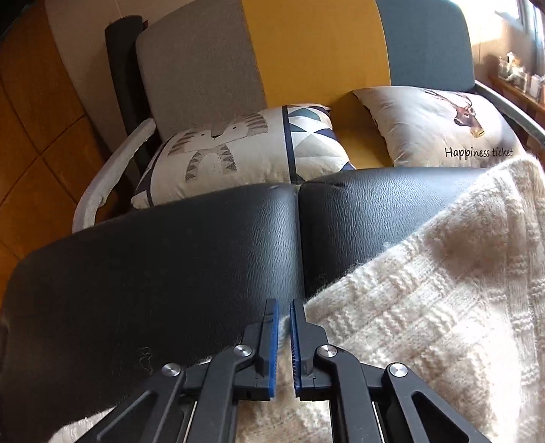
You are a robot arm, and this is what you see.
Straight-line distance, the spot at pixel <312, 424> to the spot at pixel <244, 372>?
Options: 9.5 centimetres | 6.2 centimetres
6.2 centimetres
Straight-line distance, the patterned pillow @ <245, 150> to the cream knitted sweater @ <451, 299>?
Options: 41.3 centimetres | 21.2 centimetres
41.3 centimetres
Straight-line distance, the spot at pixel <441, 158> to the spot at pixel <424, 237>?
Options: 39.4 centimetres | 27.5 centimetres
39.4 centimetres
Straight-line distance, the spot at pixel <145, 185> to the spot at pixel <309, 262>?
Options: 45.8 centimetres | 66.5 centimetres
45.8 centimetres
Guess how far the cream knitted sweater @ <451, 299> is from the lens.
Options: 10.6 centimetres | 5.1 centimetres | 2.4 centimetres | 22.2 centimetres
10.6 centimetres
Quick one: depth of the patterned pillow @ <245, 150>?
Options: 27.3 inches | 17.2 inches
17.2 inches
